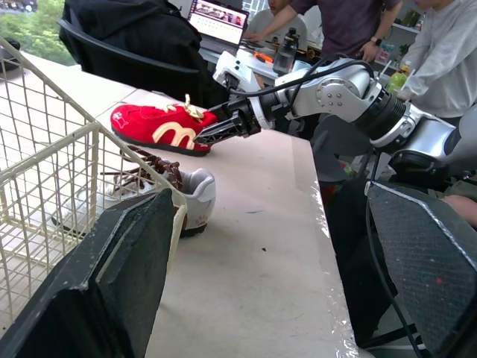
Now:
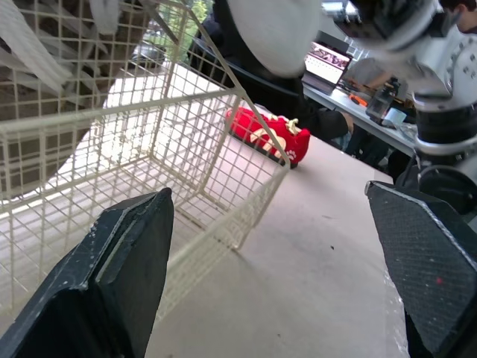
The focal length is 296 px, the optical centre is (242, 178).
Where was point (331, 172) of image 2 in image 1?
[248, 154]
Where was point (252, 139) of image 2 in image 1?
[153, 140]
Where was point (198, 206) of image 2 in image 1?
hidden
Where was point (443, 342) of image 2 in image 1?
on the gripper
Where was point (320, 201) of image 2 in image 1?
[242, 193]
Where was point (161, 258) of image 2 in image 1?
on the gripper
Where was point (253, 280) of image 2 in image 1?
[181, 332]
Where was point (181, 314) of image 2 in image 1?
out of view
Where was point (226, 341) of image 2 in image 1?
out of view
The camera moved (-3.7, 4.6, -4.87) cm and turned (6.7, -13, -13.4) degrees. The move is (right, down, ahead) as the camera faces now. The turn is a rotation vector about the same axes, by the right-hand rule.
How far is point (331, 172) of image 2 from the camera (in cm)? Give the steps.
Same point in image 1: (248, 154)
Lens distortion: small
With the camera's turn undone = (248, 154) rotated by (-6.7, 13, 13.4) degrees = (318, 198)
Shift in y = 198 - 172 = 26 px
Pixels from centre = 198 - 178 = 20 px
Depth = (focal length × move down - pixels from centre × move ahead) / shift = (296 × 4.6 - 20 × (-4.87)) / 26 = (1361.6 - (-97.4)) / 26 = 1459 / 26 = 56.1 cm
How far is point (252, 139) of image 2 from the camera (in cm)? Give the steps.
Same point in image 1: (153, 140)
Lens distortion: small
With the camera's turn undone = (153, 140) rotated by (-6.7, 13, 13.4) degrees = (229, 164)
Shift in y = 164 - 139 = 25 px
Pixels from centre = 164 - 178 = -14 px
Depth = (focal length × move down - pixels from centre × move ahead) / shift = (296 × 4.6 - (-14) × (-4.87)) / 25 = (1361.6 - 68.18) / 25 = 1293.42 / 25 = 51.7 cm
